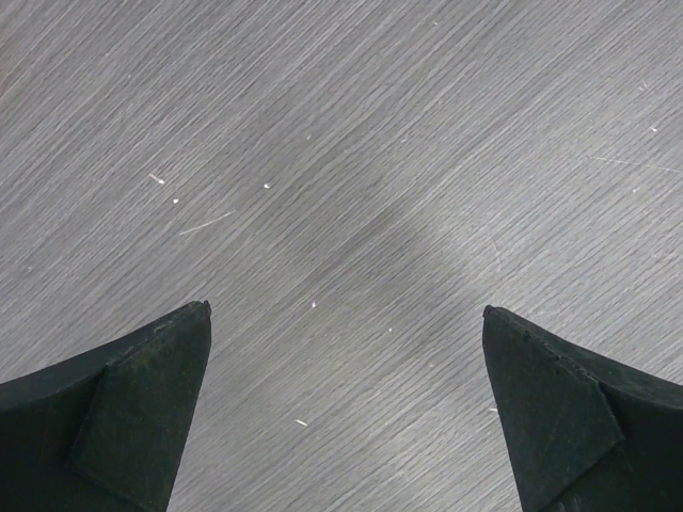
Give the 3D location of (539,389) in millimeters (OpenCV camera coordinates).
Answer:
(45, 31, 104)

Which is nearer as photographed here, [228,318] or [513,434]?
[513,434]

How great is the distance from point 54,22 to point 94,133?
71 mm

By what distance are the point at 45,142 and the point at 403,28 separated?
0.736ft

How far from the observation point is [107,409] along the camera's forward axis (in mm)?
88

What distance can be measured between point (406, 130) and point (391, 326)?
10.9cm

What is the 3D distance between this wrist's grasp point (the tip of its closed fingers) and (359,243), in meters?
0.112

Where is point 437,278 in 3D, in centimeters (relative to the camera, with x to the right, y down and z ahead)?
(5.3, 1.3, 25.3)

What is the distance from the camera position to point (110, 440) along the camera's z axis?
0.293 feet

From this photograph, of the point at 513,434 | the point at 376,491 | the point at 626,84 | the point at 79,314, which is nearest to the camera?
the point at 513,434

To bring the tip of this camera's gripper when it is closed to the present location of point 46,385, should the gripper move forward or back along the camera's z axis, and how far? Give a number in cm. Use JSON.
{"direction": "back", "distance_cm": 6.8}

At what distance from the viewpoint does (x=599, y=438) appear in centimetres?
7.9

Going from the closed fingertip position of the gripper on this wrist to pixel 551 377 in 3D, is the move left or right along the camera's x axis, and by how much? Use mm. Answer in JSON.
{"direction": "right", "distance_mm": 44}

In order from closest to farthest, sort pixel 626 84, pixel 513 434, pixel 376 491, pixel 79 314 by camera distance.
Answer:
pixel 513 434, pixel 626 84, pixel 376 491, pixel 79 314

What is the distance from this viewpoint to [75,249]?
284mm

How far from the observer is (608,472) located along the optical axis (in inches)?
2.98

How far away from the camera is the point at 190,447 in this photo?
0.278 metres

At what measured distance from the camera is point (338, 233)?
0.260 meters

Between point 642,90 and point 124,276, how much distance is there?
0.307m

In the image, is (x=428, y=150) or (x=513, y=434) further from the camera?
(x=428, y=150)

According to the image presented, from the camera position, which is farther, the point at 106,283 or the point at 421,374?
the point at 106,283

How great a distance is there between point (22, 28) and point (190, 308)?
0.259 meters

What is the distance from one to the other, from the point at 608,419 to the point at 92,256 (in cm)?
28.6

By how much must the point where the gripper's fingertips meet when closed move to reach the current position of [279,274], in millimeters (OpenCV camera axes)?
(-37, -8, 116)

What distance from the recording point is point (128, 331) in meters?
0.281

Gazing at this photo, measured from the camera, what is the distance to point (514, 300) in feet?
0.811

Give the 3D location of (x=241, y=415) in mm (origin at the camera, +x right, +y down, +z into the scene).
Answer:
(-59, 94, 272)
